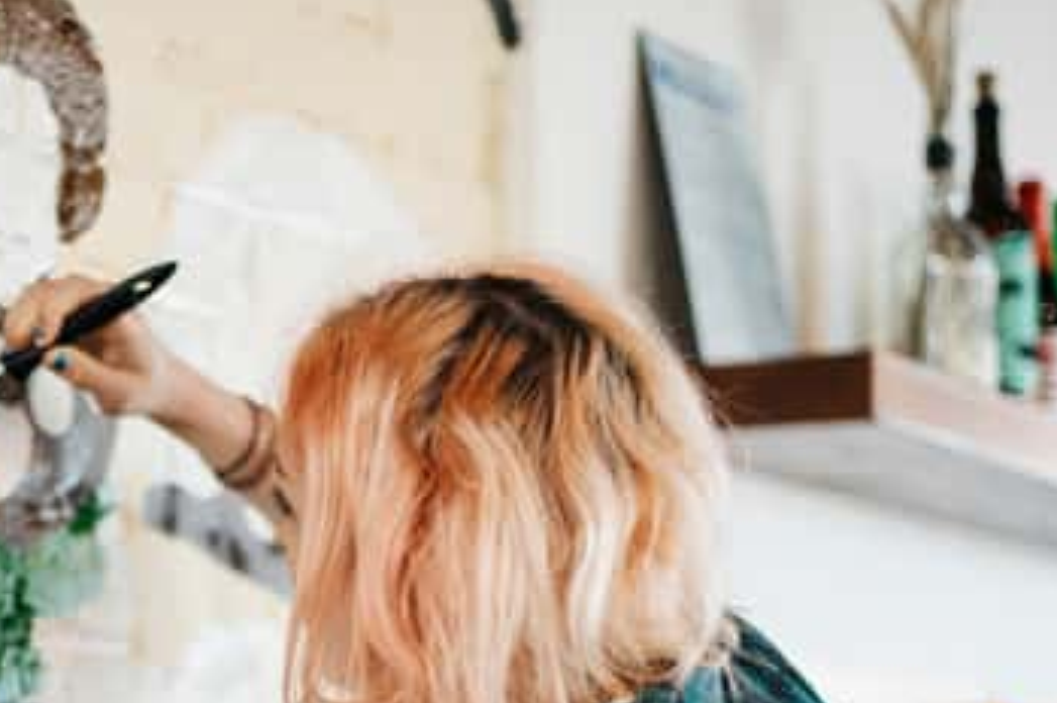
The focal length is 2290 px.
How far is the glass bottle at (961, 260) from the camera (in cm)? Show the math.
Endpoints: (950, 142), (950, 374)
Physical span ≈ 28.2 cm
Span in pixels = 374 - 142 = 232 px
Distance = focal length * physical span / span in pixels = 2290 * 28.2 / 232 = 278.4 cm
